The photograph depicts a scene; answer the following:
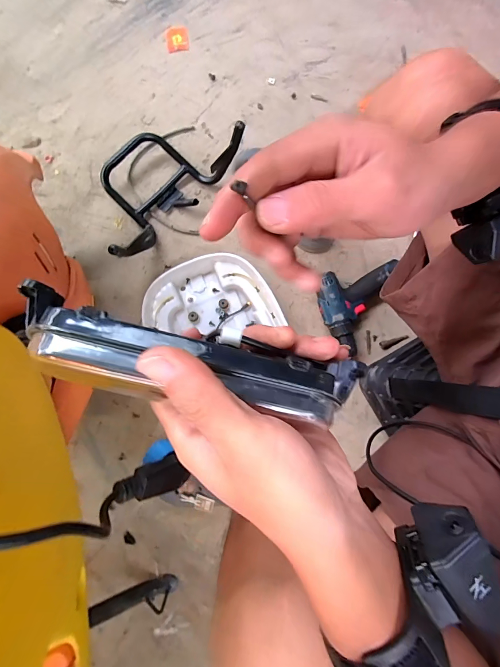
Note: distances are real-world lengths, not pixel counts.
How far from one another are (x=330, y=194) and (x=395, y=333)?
59.5 centimetres

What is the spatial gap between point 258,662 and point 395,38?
1146 mm

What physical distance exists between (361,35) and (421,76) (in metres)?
0.715

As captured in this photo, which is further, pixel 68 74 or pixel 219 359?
pixel 68 74

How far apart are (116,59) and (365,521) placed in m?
1.037

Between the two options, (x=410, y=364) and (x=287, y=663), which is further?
(x=410, y=364)

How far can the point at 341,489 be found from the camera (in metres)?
0.173

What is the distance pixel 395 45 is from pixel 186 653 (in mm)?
1376

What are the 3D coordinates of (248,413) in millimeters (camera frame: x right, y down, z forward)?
(0, 34, 144)

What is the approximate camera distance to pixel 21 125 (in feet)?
2.430

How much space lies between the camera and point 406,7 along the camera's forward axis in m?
0.751

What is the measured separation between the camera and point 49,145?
734 mm

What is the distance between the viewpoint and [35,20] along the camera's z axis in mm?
769

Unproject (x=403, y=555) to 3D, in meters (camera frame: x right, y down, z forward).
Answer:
(0.090, 0.127, 0.194)

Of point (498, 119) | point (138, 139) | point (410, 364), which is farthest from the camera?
point (138, 139)

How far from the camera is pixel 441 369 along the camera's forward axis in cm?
39.6

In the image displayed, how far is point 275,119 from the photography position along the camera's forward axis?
0.728 meters

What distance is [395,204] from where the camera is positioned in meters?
0.144

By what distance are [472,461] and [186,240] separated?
0.625 metres

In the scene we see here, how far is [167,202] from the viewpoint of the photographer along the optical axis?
709 millimetres

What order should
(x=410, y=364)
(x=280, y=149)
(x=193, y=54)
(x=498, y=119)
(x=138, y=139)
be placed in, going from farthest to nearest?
(x=193, y=54) → (x=138, y=139) → (x=410, y=364) → (x=498, y=119) → (x=280, y=149)

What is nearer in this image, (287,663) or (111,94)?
(287,663)

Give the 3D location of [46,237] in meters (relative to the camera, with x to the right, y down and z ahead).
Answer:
(-0.265, -0.128, 0.428)
